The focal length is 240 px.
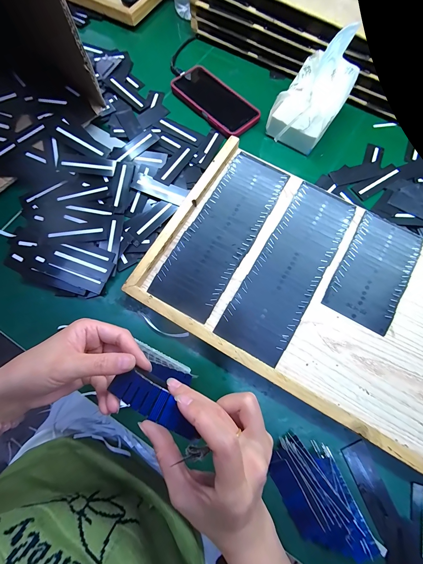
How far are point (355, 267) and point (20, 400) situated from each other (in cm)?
41.1

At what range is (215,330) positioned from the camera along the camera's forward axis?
0.314 metres

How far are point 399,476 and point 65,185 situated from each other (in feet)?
1.969

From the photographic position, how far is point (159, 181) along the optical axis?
1.234ft

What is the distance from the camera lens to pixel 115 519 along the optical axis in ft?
0.826

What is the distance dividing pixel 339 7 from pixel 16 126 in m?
0.561

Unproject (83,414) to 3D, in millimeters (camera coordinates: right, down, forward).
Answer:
(-207, 215, 382)

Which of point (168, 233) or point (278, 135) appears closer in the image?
point (168, 233)

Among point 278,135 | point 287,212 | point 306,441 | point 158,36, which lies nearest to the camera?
point 306,441

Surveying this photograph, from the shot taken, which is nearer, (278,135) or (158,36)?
(278,135)

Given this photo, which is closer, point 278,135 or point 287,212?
point 287,212

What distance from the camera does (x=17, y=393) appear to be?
0.633 ft

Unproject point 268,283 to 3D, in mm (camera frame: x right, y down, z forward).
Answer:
(80, 2, 329)

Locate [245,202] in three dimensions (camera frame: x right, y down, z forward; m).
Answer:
(0.052, -0.122, 0.362)

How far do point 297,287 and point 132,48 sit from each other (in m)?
0.651

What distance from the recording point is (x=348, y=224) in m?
0.357

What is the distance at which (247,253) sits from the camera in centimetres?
34.4

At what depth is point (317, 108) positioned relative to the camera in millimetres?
357

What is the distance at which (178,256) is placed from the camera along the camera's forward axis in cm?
33.6

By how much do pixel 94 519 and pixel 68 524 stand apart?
2.5 cm

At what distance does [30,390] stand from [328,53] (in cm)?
53.5

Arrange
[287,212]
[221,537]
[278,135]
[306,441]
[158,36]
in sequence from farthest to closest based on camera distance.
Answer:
[158,36], [278,135], [287,212], [306,441], [221,537]

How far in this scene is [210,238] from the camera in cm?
34.5
